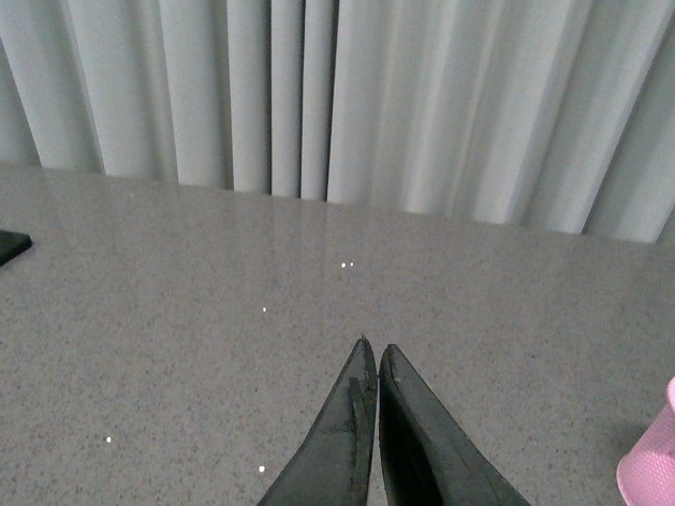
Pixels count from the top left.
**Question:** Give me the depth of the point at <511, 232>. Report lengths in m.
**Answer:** 0.674

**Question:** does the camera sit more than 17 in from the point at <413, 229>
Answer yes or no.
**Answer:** yes

